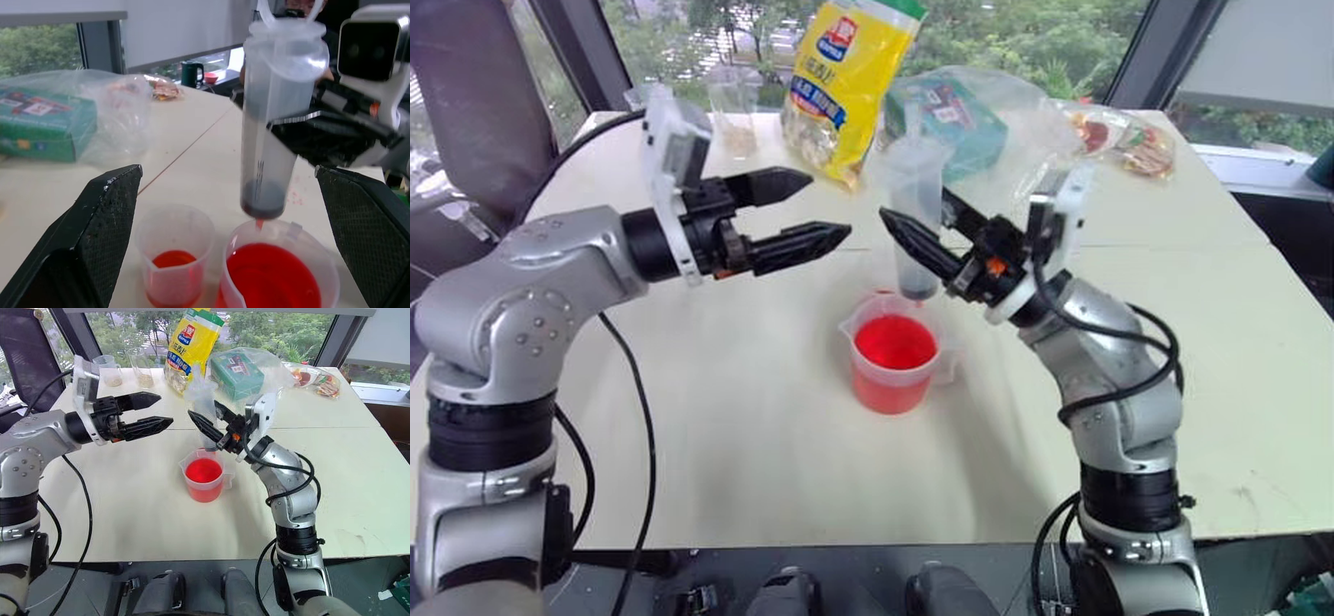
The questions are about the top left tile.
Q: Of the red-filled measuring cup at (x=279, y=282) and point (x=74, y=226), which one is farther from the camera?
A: Probably the red-filled measuring cup at (x=279, y=282).
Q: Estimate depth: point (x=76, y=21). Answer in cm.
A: The depth is 80.5 cm.
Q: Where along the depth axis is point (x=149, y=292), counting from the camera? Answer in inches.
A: The depth is 9.9 in.
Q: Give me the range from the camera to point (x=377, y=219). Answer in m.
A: Around 0.065 m.
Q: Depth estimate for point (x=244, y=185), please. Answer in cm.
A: Approximately 18.3 cm.
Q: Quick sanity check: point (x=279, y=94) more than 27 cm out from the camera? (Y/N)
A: N
